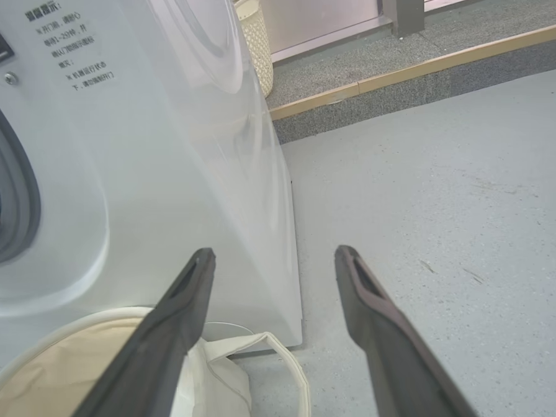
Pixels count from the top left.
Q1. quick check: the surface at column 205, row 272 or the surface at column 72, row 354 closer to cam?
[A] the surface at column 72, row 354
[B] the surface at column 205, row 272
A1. B

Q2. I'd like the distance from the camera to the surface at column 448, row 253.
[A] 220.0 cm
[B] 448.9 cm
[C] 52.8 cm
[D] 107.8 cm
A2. C

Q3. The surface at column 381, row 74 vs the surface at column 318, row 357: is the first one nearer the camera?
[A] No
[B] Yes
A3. A

